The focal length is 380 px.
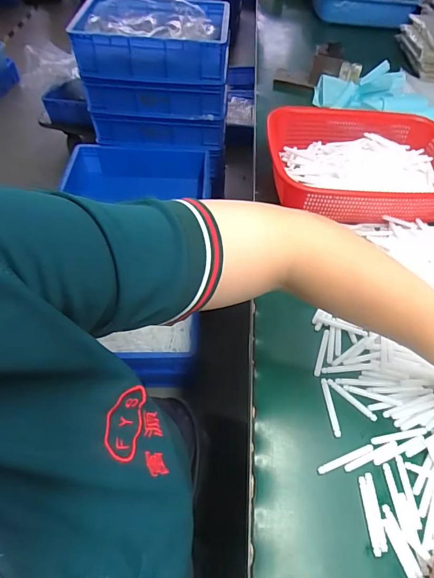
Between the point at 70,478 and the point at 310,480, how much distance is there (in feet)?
0.735

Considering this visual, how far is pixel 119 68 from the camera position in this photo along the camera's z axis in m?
1.026

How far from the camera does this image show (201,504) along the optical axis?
20.36 inches

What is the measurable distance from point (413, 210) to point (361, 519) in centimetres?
39.7

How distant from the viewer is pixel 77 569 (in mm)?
206

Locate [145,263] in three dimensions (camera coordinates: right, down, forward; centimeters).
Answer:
(-4.1, -1.5, 22.8)

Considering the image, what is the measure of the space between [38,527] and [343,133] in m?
0.640

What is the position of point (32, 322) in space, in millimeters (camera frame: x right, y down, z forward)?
(-87, 16, 189)

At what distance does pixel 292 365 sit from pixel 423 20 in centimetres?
90.6

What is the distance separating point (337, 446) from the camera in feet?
1.192

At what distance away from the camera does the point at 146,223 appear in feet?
0.774

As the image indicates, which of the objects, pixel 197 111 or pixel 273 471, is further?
pixel 197 111

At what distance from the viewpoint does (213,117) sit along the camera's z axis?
112.5cm

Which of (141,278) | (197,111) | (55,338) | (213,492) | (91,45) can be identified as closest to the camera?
(55,338)

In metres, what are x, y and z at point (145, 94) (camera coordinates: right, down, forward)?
(-0.195, -0.545, 1.075)

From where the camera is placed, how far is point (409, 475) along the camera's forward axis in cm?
34.8

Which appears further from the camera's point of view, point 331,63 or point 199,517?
point 331,63

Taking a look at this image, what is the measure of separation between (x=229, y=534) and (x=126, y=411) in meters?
0.337

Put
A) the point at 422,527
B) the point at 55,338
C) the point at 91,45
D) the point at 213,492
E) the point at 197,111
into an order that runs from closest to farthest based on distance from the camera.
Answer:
1. the point at 55,338
2. the point at 422,527
3. the point at 213,492
4. the point at 91,45
5. the point at 197,111

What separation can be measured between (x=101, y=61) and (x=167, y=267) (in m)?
1.016

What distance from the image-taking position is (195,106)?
3.609ft

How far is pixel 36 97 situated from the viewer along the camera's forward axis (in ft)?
5.429

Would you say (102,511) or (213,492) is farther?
(213,492)
